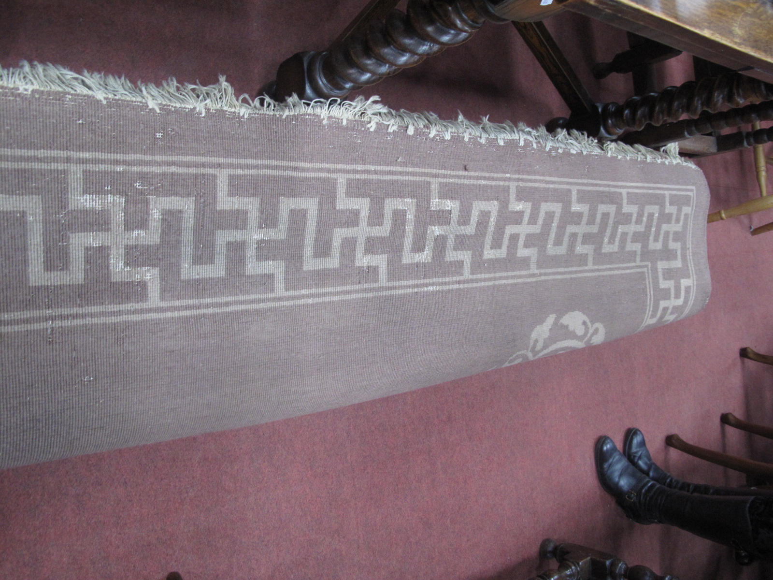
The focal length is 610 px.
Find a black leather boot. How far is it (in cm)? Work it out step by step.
Pixel: (673, 502)
Edge pixels: (596, 467), (752, 538)
Size in the image = sqrt((752 - 596)^2 + (538 - 467)^2) = 171 px
Real size ≈ 38.0 cm
Depth = focal length * real size / size in the image = 610 * 38.0 / 171 = 135.6 cm
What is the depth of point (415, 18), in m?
0.750
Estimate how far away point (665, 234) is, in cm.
110.3
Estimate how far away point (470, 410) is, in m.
1.257
